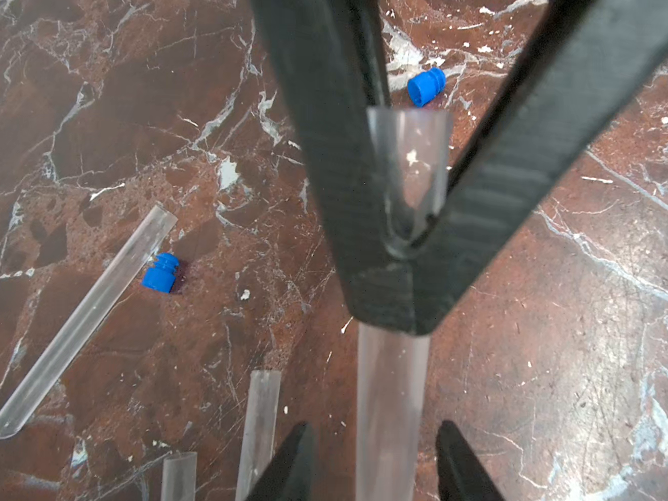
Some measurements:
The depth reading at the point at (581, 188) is 0.169 m.
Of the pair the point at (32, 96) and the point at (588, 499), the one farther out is the point at (32, 96).
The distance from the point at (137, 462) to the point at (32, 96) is 0.280 m.
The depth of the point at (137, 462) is 0.202 m.
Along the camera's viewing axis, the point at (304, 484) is 0.087 m out.
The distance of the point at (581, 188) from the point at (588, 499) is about 0.140 m.
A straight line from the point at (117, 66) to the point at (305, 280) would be 0.231 m long.
